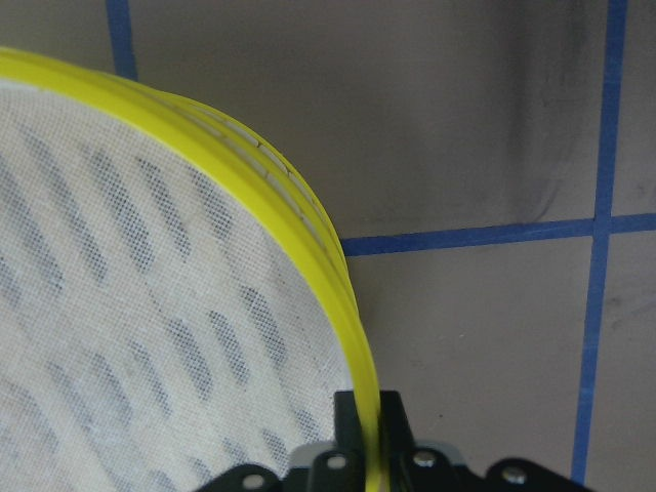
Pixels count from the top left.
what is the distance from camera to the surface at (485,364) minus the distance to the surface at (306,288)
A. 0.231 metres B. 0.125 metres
B.
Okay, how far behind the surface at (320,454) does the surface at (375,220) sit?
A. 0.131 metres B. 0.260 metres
A.
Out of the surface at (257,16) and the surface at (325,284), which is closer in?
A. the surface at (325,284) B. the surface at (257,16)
A.
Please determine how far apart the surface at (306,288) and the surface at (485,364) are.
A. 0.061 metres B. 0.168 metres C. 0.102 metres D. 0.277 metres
B.
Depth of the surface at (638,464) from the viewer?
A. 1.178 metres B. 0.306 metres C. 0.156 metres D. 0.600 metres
B.
